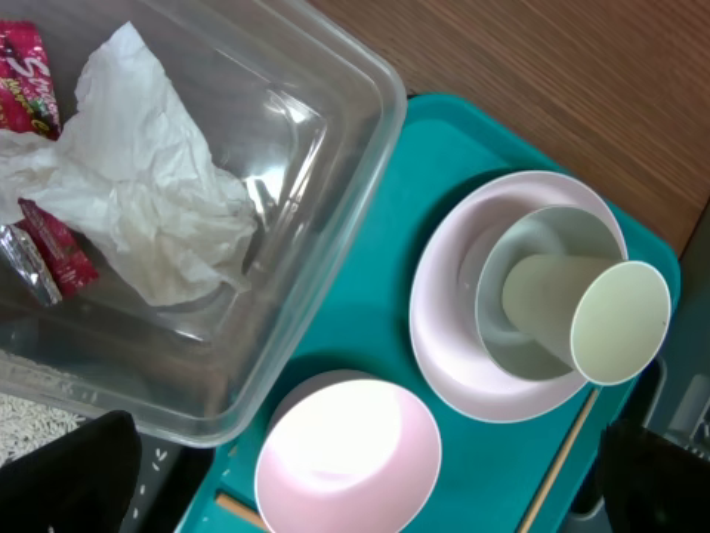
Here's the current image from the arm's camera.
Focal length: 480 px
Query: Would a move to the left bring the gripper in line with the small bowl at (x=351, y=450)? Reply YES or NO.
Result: YES
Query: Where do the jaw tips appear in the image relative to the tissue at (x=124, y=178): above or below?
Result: below
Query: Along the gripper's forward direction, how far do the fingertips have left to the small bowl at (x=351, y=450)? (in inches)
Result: roughly 6.9 in
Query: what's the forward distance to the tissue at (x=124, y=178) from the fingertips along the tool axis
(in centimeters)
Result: roughly 16.4 cm
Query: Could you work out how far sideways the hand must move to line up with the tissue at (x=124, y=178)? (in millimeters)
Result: left: 123 mm
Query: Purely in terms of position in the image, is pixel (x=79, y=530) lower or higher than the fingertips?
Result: lower
